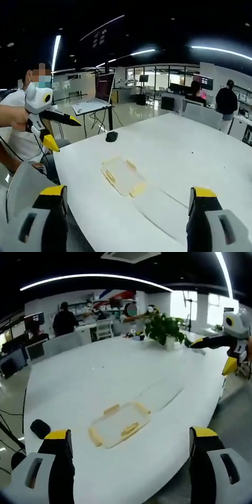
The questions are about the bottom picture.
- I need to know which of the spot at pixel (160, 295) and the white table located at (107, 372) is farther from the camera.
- the spot at pixel (160, 295)
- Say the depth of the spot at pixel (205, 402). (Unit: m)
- 0.361 meters
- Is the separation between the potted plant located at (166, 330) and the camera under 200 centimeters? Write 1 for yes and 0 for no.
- 1
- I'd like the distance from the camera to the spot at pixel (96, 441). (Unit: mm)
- 274 millimeters
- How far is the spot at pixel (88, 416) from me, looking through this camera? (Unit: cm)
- 35.1 centimeters
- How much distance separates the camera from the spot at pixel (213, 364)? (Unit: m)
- 0.630 meters
